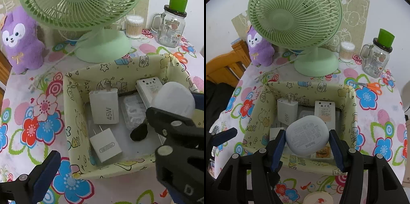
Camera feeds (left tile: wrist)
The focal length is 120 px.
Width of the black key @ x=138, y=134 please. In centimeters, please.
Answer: Roughly 3.5 cm
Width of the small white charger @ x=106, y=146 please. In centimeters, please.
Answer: Roughly 3.9 cm
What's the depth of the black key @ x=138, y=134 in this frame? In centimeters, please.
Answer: Roughly 21.2 cm
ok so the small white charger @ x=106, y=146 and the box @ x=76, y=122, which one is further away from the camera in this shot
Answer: The small white charger
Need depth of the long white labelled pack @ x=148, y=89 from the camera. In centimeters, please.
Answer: Roughly 20.0 cm
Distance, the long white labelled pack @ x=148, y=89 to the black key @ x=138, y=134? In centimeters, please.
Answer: Roughly 7.9 cm
